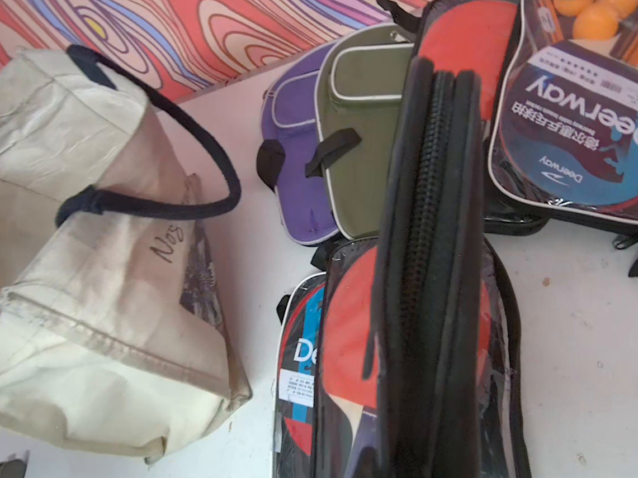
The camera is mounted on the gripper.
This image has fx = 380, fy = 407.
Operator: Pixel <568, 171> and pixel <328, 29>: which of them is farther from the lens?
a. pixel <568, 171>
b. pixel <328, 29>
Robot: b
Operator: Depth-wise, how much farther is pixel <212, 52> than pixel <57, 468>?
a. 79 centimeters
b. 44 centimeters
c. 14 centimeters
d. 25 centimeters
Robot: c
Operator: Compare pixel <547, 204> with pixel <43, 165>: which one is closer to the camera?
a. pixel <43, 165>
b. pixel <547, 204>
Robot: b
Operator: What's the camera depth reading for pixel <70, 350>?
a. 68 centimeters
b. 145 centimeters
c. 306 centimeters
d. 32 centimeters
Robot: d
